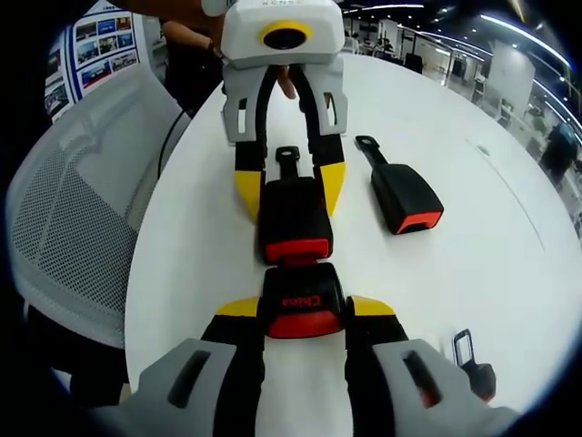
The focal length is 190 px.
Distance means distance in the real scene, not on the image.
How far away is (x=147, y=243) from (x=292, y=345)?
0.580ft

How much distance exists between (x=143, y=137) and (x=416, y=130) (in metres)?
0.512

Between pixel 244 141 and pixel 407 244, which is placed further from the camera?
pixel 407 244

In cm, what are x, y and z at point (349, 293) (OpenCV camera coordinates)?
(4.0, 6.0, 13.2)

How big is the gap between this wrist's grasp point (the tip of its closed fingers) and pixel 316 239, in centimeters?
4.6

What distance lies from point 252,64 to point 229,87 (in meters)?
0.025

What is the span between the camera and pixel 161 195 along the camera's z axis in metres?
0.205

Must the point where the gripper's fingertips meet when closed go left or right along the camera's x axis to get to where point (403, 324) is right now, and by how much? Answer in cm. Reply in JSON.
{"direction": "right", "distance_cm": 7.7}

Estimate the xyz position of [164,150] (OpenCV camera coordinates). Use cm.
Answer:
(-24.8, -11.9, 28.5)

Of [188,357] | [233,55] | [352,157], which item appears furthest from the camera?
[352,157]

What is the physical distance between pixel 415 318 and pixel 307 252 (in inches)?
4.06

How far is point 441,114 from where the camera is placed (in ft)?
1.255

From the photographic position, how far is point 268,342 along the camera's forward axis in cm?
11.1

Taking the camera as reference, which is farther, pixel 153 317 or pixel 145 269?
pixel 145 269

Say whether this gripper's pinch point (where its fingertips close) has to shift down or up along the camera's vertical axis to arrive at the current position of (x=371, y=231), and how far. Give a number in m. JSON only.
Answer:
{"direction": "up", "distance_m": 0.046}

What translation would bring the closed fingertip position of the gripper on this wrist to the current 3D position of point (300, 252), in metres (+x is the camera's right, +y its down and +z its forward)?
(-0.001, -0.035, 0.005)

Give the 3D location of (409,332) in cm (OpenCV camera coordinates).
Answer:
(8.6, 9.0, 10.7)

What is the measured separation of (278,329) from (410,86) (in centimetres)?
83.6

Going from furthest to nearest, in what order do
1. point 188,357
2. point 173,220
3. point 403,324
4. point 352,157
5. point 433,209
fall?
point 352,157
point 173,220
point 433,209
point 403,324
point 188,357

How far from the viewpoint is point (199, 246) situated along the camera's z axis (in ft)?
0.526

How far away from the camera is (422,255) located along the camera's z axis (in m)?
0.147

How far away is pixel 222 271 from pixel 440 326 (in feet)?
0.624

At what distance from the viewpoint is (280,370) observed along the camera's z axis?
9.8 cm

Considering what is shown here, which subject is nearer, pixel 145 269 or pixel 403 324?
pixel 403 324

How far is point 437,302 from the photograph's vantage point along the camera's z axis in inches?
4.62

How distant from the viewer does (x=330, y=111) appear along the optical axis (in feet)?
0.452

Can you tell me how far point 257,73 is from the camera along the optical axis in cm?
11.0
